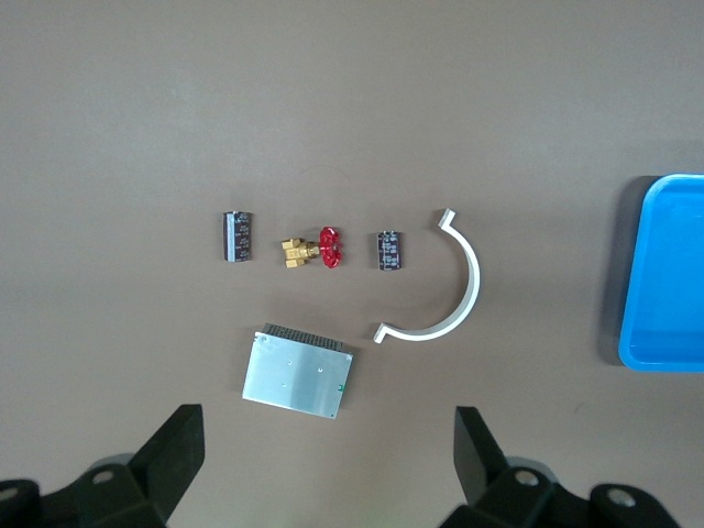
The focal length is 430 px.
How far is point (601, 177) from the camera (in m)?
0.550
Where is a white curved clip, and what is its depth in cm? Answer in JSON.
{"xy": [458, 316], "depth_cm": 56.4}
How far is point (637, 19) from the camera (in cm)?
51.1
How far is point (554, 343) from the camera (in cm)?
59.8
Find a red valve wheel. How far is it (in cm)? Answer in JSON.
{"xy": [331, 248], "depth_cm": 52.2}
